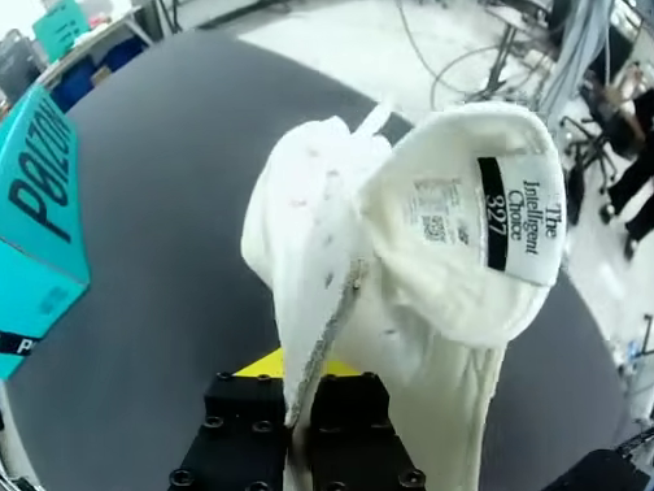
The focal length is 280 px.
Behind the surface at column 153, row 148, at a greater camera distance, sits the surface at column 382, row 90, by 118.9 centimeters.
